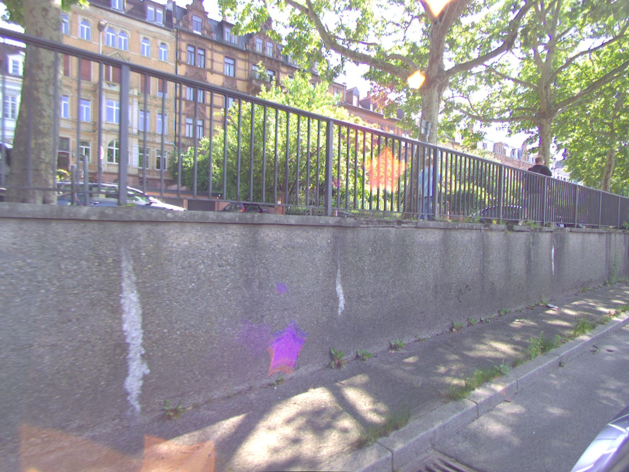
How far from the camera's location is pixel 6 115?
229 centimetres

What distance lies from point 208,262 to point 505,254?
5229 mm

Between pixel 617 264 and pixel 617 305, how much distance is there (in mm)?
4368

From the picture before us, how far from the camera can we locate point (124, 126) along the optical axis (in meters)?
2.72

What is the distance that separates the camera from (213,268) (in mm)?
3028

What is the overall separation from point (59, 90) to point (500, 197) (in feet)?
20.7

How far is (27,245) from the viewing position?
2.26 meters

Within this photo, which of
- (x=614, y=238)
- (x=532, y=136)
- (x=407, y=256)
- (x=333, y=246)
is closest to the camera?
(x=333, y=246)

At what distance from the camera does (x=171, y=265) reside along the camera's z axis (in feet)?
9.29

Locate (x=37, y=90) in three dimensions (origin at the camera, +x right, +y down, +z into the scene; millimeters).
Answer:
(-1670, -845, 2313)

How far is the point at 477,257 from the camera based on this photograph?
5.81 m

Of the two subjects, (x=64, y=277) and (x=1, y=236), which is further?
(x=64, y=277)

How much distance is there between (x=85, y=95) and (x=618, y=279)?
12308mm

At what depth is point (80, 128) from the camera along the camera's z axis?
2.55 meters

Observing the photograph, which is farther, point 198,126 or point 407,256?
point 407,256

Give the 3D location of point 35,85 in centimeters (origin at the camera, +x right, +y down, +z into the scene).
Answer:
(-171, -88, 234)

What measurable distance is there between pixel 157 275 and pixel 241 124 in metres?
1.41

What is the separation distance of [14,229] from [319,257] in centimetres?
238

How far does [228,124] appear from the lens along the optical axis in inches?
126

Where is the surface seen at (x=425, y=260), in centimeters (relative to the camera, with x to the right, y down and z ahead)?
(139, 29, 493)

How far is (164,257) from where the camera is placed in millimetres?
2795

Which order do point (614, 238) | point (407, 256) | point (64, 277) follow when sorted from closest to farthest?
point (64, 277)
point (407, 256)
point (614, 238)
